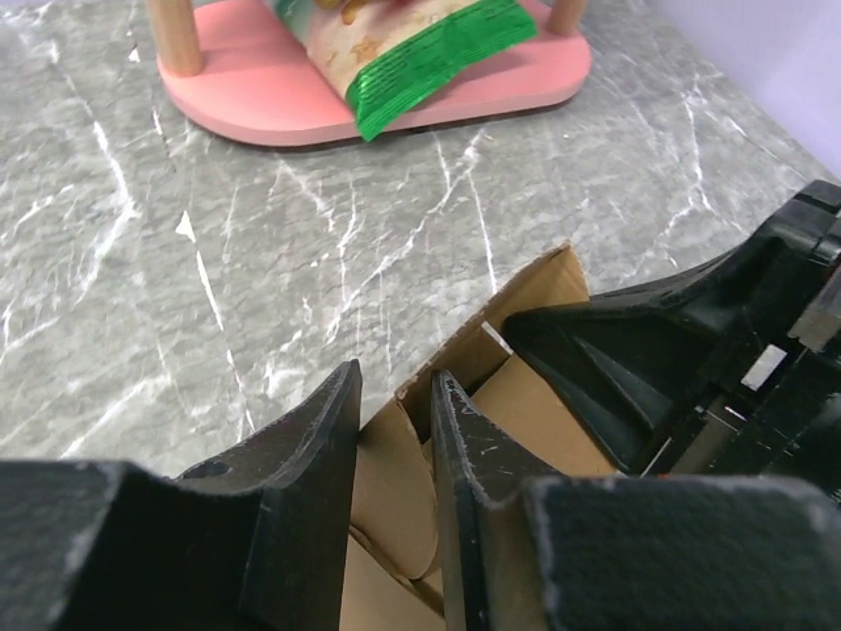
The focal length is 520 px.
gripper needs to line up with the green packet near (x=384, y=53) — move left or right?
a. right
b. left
b
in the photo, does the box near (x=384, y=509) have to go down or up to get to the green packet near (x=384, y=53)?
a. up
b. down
a
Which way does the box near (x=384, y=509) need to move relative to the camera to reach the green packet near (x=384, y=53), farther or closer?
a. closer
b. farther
b
